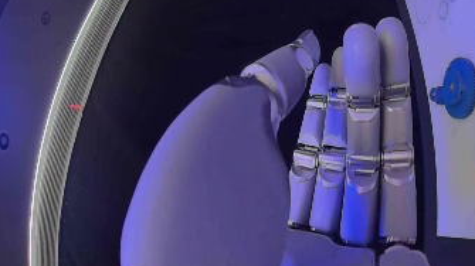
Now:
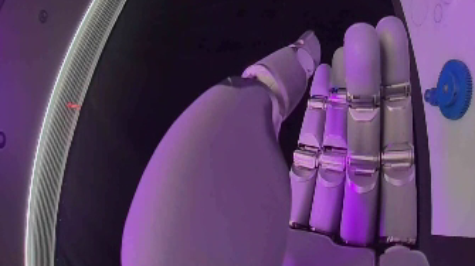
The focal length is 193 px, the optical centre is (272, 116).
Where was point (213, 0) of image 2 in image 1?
[215, 0]
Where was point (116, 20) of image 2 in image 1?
[118, 21]
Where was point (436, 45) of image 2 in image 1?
[441, 43]
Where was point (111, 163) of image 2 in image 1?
[114, 164]
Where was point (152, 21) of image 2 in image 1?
[154, 22]
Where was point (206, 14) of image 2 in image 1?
[208, 14]
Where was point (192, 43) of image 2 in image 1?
[194, 42]
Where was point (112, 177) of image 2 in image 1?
[115, 178]
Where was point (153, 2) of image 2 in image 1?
[155, 2]
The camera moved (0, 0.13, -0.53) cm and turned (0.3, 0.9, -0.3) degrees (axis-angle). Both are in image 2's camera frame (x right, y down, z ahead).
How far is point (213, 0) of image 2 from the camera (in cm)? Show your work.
Same point in image 1: (215, 0)
Lens distortion: too large to triangulate
Depth by eye ≈ 81.3 cm
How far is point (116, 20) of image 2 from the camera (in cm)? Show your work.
Same point in image 1: (118, 21)
Lens distortion: too large to triangulate
Depth by eye ≈ 112.3 cm
